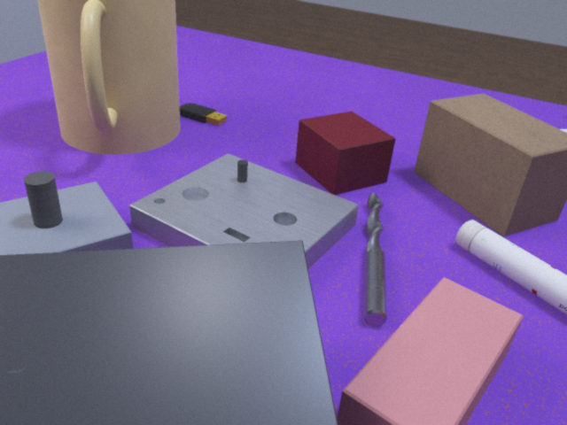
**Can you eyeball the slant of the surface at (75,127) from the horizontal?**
90°.

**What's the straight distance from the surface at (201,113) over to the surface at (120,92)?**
8.2 centimetres.

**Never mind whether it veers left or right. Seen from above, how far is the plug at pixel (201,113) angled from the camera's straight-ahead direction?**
64°.

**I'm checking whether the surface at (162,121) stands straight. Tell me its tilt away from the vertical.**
0°.

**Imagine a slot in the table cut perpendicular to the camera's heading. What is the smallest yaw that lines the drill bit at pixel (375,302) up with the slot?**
81°.

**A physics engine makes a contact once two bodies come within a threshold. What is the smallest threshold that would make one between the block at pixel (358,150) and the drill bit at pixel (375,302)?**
1.6 centimetres.

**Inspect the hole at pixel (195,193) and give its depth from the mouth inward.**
0.4 centimetres.

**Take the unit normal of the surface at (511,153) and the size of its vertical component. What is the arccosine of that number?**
90°.

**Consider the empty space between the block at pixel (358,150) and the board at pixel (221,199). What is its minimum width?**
1.9 centimetres.

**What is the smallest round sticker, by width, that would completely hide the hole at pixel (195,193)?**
1.5 centimetres.

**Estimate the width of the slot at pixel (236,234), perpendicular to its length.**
0.5 centimetres.

